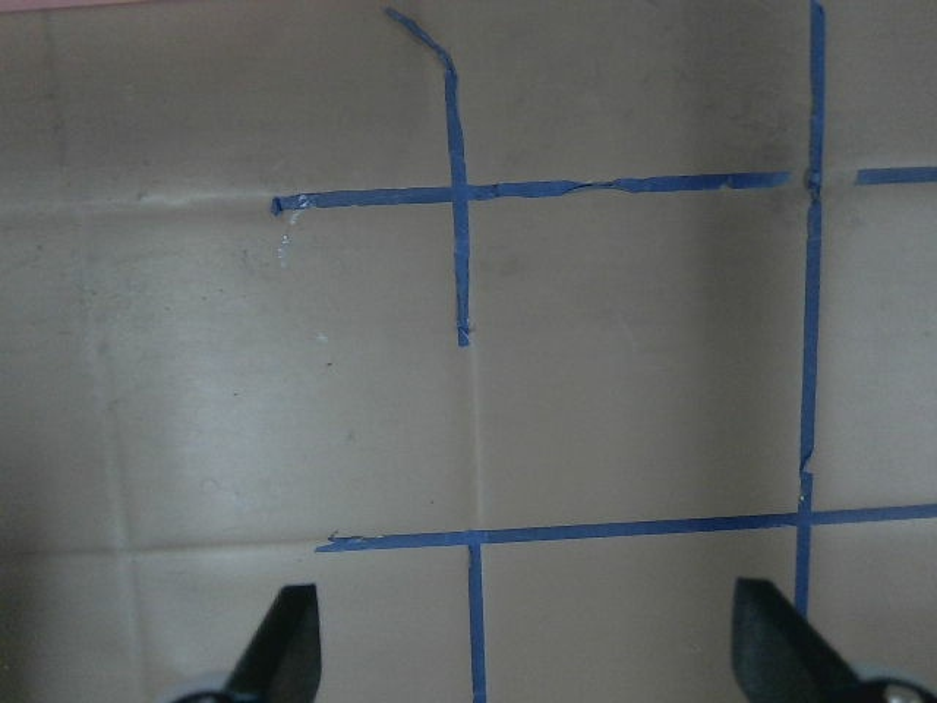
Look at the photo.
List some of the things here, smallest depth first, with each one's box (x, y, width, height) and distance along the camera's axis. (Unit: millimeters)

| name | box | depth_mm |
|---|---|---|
| blue tape strip | [795, 0, 31, 615] | 436 |
| blue tape strip | [271, 171, 520, 44] | 451 |
| blue tape strip | [855, 167, 82, 19] | 453 |
| blue tape strip | [468, 543, 20, 160] | 488 |
| blue tape strip | [813, 504, 124, 20] | 495 |

